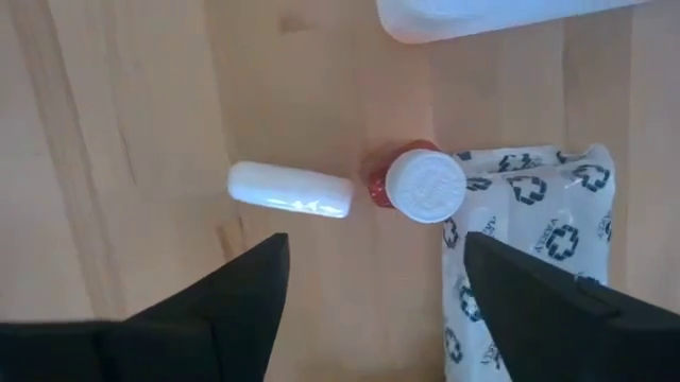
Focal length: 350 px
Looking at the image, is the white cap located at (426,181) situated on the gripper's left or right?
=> right
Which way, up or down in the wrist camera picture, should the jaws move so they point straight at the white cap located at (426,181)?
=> up
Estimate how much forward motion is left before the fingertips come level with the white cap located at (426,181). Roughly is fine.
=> approximately 4 cm
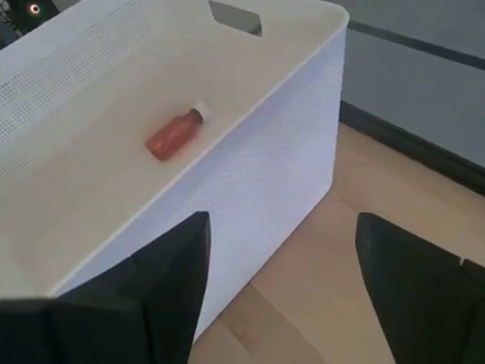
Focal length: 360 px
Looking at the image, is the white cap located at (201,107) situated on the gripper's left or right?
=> left
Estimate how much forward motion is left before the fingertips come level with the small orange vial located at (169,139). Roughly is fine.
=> approximately 39 cm
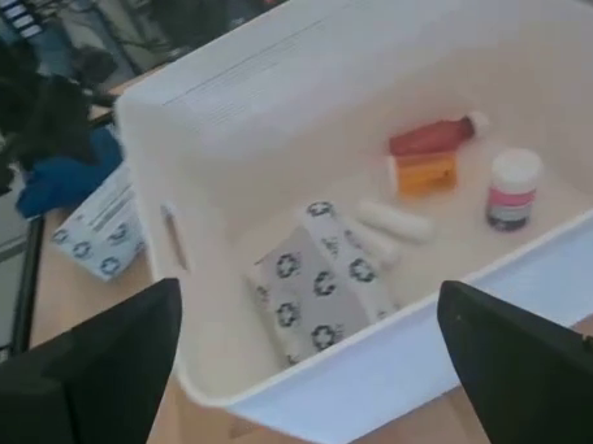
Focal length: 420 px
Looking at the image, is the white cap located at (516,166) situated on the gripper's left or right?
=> right
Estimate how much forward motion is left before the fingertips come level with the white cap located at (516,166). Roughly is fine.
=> approximately 26 cm
